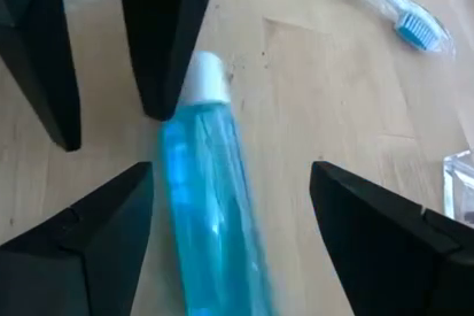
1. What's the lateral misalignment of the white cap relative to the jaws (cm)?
Left by 0.7 cm.
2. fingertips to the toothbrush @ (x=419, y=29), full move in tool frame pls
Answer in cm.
Right by 13.0 cm / up by 2.3 cm / forward by 14.0 cm.
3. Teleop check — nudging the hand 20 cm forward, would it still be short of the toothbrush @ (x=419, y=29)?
No.
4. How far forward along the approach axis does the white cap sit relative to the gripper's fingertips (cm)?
2.6 cm.
